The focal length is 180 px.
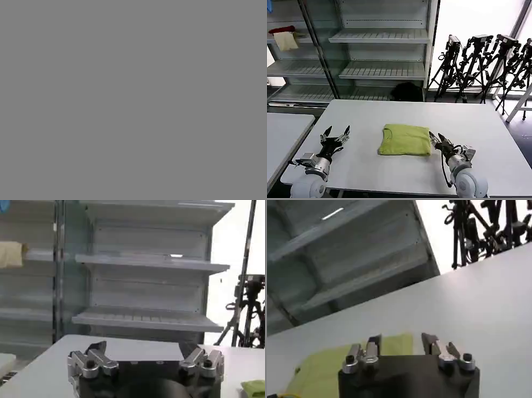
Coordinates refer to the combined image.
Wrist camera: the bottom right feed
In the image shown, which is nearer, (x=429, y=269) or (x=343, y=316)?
(x=343, y=316)

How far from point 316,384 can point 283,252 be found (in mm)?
1005

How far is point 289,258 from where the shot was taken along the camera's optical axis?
1253mm

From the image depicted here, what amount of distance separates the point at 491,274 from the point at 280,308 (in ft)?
3.84

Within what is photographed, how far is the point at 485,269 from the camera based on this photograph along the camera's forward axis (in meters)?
0.44

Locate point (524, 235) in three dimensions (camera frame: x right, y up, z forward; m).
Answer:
(0.751, 0.381, 1.077)

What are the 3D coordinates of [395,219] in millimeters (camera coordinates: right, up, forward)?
(-30, 545, 1233)

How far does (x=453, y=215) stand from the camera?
1.06 metres

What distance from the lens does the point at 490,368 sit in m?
0.22

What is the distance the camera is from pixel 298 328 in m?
0.65

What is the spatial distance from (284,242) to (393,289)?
2.779ft

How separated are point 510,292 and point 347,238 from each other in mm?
1229

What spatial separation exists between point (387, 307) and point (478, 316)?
0.814 feet

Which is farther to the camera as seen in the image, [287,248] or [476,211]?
[287,248]

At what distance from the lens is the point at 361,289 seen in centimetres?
146.6

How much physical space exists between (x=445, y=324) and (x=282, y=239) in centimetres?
137.0

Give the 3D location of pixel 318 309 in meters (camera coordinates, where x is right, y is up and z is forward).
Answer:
(-0.618, -0.080, 1.344)

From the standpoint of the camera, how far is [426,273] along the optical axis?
1.36 meters

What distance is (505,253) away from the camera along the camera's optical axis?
0.47 meters

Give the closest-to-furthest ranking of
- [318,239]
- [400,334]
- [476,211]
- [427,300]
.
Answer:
[400,334], [427,300], [476,211], [318,239]

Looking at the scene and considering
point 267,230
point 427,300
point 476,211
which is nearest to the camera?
point 427,300

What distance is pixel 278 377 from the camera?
1.360ft

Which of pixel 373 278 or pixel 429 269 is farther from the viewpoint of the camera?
pixel 429 269
